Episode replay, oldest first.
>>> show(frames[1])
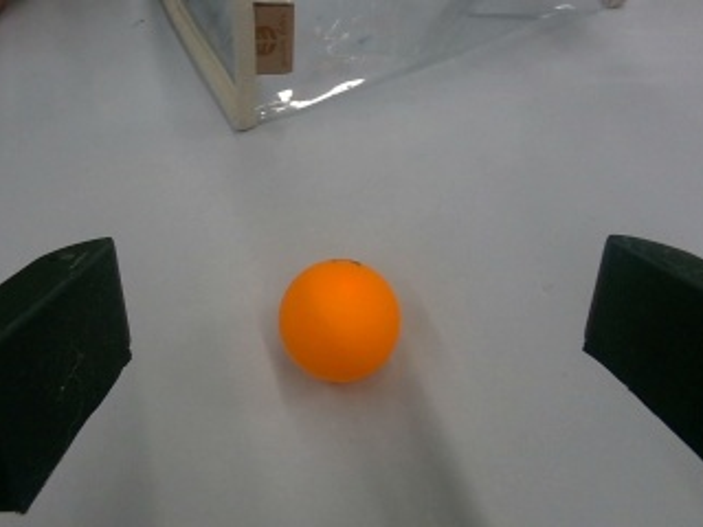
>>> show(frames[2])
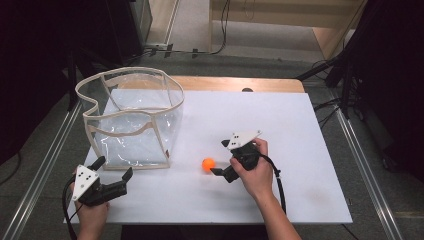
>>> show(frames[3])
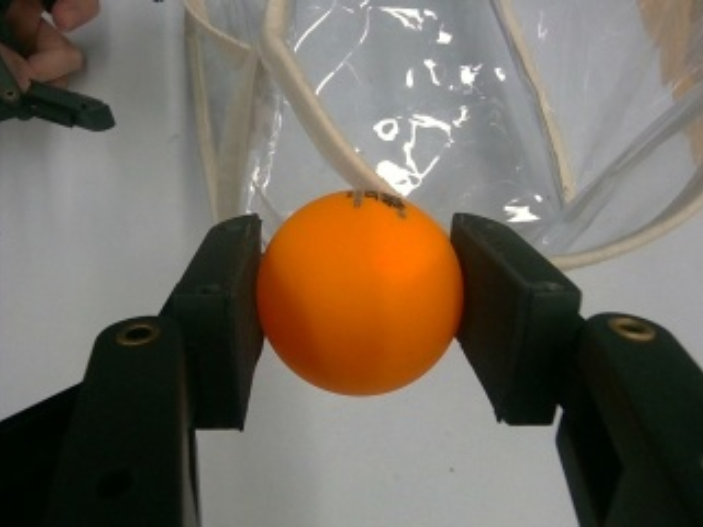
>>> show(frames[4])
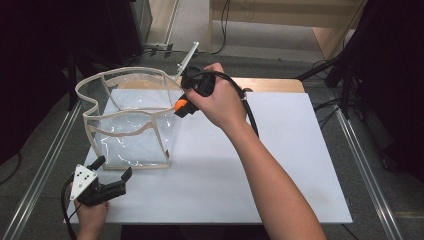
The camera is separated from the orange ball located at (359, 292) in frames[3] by 9 cm.
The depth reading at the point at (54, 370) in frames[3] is 30 cm.
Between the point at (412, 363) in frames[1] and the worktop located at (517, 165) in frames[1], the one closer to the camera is the point at (412, 363) in frames[1].
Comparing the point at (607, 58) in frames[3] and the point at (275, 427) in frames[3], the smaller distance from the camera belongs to the point at (275, 427) in frames[3].
